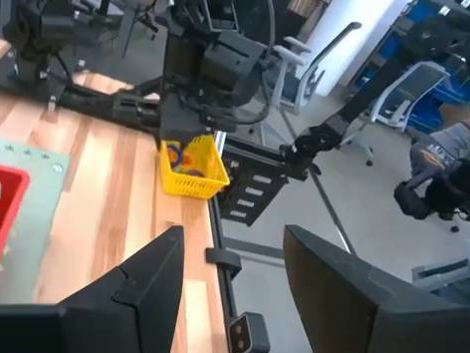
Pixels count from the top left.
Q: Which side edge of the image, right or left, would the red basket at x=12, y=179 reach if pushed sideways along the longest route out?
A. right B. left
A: A
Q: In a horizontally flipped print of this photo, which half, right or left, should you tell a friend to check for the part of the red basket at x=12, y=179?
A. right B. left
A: A
